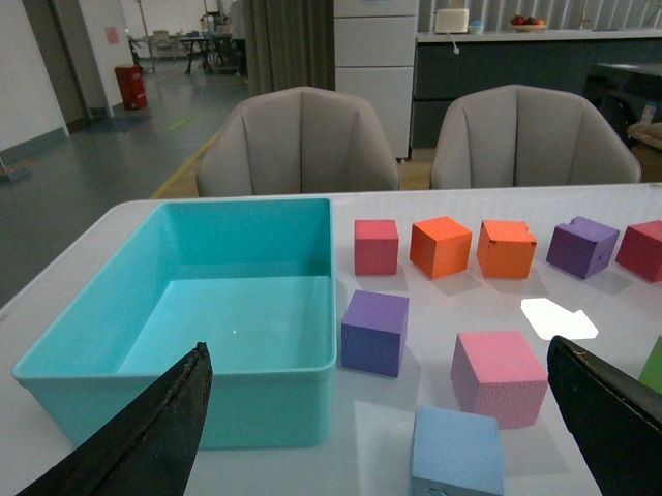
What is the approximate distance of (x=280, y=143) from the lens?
102.5 cm

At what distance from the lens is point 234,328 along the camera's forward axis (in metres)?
0.492

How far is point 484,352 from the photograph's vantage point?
359 millimetres

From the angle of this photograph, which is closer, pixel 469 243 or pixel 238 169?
pixel 469 243

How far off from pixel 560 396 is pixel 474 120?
1.022 metres

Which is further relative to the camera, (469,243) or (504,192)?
(504,192)

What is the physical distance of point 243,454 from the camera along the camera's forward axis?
1.150 ft

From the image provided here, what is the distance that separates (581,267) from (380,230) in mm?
277

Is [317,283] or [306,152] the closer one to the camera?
[317,283]

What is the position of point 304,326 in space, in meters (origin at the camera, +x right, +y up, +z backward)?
(-0.031, -0.085, -0.491)

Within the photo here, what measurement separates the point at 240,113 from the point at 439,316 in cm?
74.1

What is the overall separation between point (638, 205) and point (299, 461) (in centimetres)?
79.7

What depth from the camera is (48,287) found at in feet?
1.917

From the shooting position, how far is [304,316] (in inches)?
19.94

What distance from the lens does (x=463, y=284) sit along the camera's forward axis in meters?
0.563

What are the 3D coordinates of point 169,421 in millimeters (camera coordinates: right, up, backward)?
(-31, -32, -78)

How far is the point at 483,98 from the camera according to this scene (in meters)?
1.022

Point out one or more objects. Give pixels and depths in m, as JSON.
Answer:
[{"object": "purple block", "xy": [372, 331], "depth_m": 0.391}]
